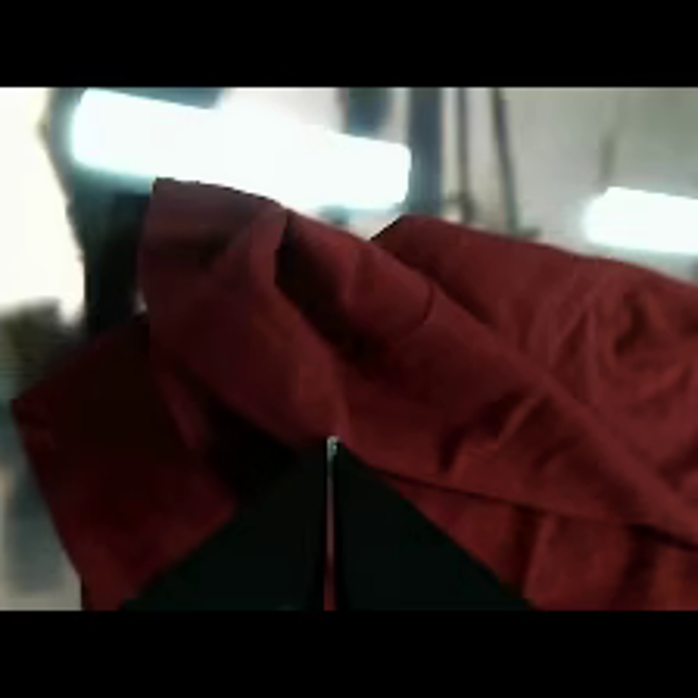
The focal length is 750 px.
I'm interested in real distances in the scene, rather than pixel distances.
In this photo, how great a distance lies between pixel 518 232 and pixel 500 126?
1.78 inches

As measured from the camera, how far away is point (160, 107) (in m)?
0.252

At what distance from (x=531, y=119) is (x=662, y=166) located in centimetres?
8.4

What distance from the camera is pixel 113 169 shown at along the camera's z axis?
0.803 ft

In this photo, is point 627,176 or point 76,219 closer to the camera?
point 76,219

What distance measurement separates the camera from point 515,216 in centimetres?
32.4

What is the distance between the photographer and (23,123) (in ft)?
0.757

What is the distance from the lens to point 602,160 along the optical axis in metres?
0.344

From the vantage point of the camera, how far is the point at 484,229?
31.6cm

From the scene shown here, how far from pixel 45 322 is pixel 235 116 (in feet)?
0.314

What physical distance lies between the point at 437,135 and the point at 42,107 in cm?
15.0

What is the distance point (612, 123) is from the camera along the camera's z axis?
0.344 m

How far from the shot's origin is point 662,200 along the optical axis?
363mm

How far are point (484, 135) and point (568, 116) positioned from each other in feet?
0.157

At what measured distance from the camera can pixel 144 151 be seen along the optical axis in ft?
0.814

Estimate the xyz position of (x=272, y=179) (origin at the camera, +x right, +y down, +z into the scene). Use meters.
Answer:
(-0.019, -0.066, 0.270)

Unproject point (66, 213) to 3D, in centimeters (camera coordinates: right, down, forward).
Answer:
(-8.3, -4.8, 24.0)

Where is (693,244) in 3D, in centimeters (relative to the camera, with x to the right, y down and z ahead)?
(18.5, -5.9, 37.6)
